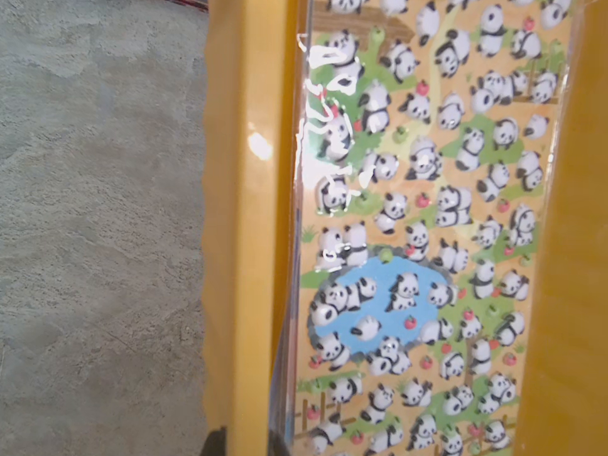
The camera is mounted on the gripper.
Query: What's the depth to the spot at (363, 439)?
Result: Around 17.1 centimeters
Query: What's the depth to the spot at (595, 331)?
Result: Around 19.5 centimeters
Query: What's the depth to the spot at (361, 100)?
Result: Around 14.4 centimeters
